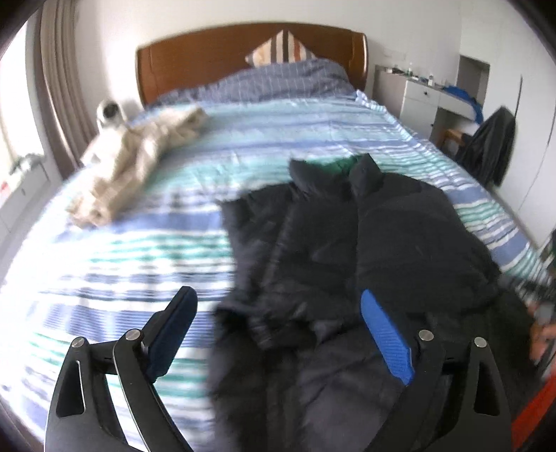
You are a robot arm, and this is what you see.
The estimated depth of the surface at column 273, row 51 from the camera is 1162 mm.
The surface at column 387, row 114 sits 929 mm from the camera.
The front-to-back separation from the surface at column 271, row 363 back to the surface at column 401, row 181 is 256 mm.
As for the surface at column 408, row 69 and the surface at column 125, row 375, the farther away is the surface at column 408, row 69.
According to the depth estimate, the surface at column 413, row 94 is 1209 mm from the camera.
